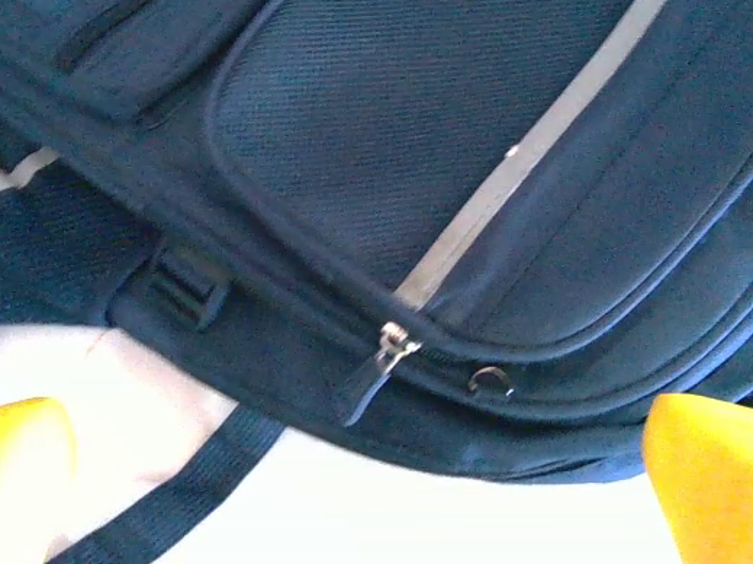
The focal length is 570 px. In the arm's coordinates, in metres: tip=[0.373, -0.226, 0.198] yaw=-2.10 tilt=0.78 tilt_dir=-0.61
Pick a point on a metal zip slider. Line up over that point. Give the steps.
Metal zip slider: at (357, 390)
Spot straight below the gripper: (333, 418)
Gap right in the picture ≈ 0.007 m
Gap up in the picture ≈ 0.009 m
Picture right, in the arm's axes = (cos(yaw), sin(yaw)) = (cos(-2.10), sin(-2.10)) = (-0.505, -0.863)
Picture up, in the arm's axes = (-sin(yaw), cos(yaw)) = (0.863, -0.505)
Move = gap right × picture right + gap up × picture up = 0.007 × (-0.505, -0.863) + 0.009 × (0.863, -0.505) = (0.004, -0.011) m
Goal = tip + move = (0.373, -0.226) + (0.004, -0.011) = (0.377, -0.237) m
Distance to move = √(0.004² + (-0.011)²) = 0.012 m
Lined up to begin with (within 0.02 m)? 0.012 < 0.02, so yes
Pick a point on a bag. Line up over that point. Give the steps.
Bag: at (478, 157)
Spot straight below the gripper: (333, 418)
Gap right in the picture ≈ 0.045 m
Gap up in the picture ≈ 0.078 m
Picture right, in the arm's axes = (cos(yaw), sin(yaw)) = (cos(-2.10), sin(-2.10)) = (-0.505, -0.863)
Picture up, in the arm's axes = (-sin(yaw), cos(yaw)) = (0.863, -0.505)
Move = gap right × picture right + gap up × picture up = 0.045 × (-0.505, -0.863) + 0.078 × (0.863, -0.505) = (0.045, -0.078) m
Goal = tip + move = (0.373, -0.226) + (0.045, -0.078) = (0.418, -0.304) m
Distance to move = √(0.045² + (-0.078)²) = 0.090 m
Lined up to begin with (within 0.02 m)? 0.090 ≥ 0.02, so no
